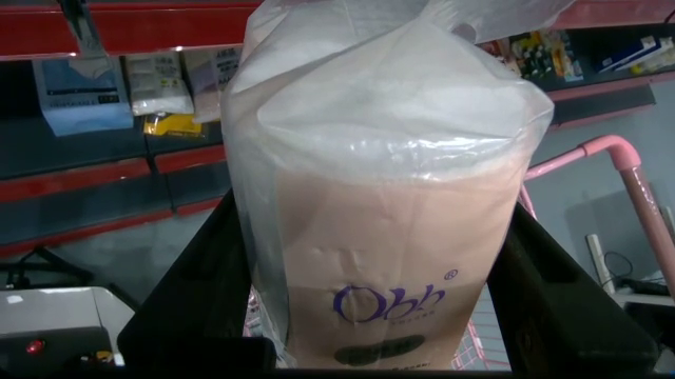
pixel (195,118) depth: 68.2 centimeters
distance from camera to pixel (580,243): 166.5 centimeters
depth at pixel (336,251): 7.7 centimeters
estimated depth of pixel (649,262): 183.0 centimeters
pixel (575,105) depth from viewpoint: 149.2 centimeters
